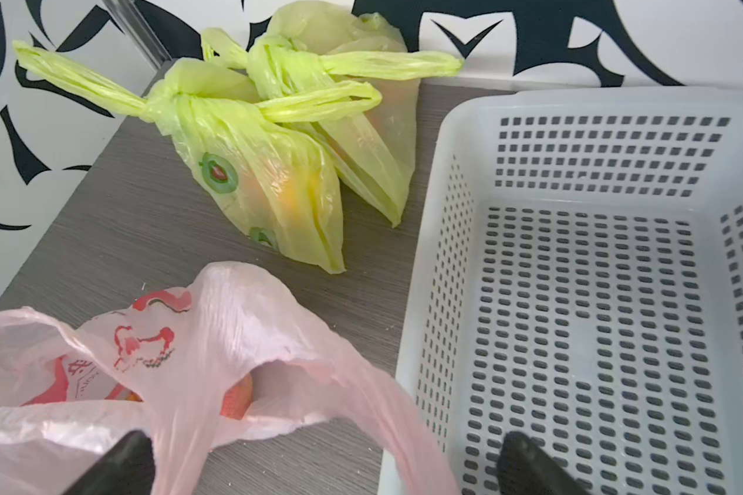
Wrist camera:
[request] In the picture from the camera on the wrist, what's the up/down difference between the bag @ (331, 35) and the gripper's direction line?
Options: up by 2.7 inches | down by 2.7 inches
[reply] up by 2.7 inches
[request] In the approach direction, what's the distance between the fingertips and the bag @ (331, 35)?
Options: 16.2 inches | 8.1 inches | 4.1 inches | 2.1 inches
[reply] 16.2 inches
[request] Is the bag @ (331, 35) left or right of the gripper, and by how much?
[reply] left by 0.4 inches
